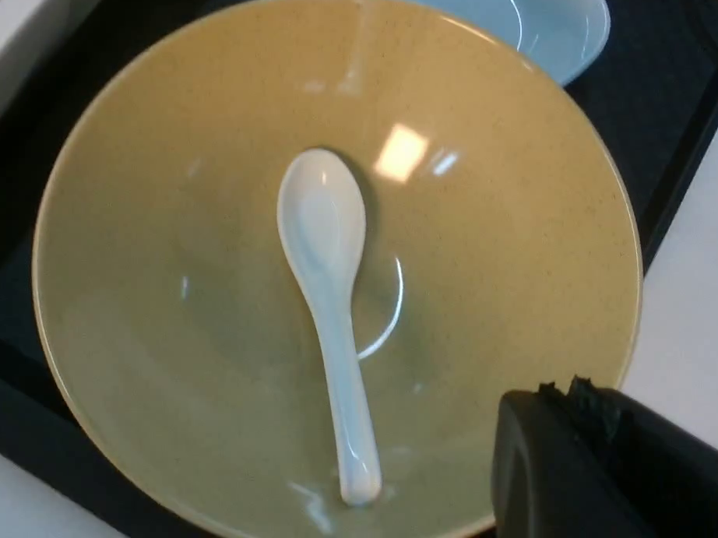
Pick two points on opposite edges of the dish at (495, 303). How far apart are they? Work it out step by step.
True size ≈ 21.6 cm
Edges: (33, 261), (640, 267)
Size in the image = √((640 − 33)² + (267 − 261)²) = 607 px
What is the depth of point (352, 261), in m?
0.314
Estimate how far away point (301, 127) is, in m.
0.331
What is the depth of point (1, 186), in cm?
34.3
